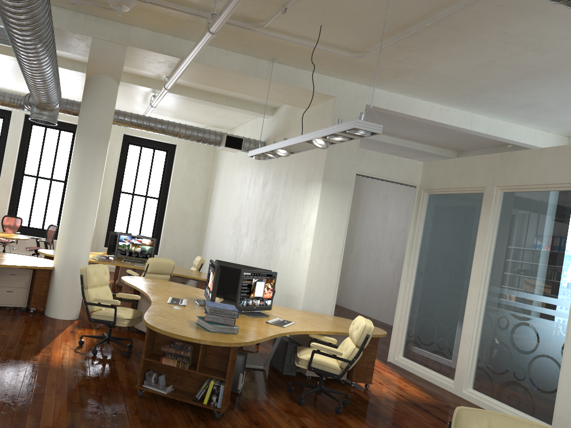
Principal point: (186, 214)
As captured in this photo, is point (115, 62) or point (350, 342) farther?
point (115, 62)

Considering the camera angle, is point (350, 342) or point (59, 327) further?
point (59, 327)

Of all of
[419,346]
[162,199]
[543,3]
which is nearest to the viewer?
[543,3]

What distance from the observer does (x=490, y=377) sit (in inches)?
255

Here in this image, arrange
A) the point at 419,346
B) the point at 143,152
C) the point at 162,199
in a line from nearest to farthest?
the point at 419,346 → the point at 162,199 → the point at 143,152

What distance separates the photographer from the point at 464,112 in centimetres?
850

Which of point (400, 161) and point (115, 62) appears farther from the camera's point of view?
point (400, 161)

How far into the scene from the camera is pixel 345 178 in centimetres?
803

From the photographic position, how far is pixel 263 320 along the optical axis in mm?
5848

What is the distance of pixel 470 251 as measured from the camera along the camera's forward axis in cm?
715

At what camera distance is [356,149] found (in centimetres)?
806

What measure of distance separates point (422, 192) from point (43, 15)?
258 inches

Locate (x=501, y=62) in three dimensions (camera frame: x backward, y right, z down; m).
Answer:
(-6.34, 4.04, -1.95)

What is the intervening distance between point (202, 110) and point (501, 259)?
7113 mm

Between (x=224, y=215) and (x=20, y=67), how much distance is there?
718cm

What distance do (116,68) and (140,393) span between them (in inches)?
186

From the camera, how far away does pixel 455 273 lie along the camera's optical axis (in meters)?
7.36

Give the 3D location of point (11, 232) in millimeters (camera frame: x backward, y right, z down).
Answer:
(-12787, -4518, 483)

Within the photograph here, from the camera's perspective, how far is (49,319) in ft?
23.7

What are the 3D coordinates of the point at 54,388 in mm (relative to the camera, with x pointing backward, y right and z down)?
(-4597, -1225, 1625)

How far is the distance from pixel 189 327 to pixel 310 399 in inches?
74.4

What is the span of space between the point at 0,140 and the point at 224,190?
633cm

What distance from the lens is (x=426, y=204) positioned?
26.9 ft
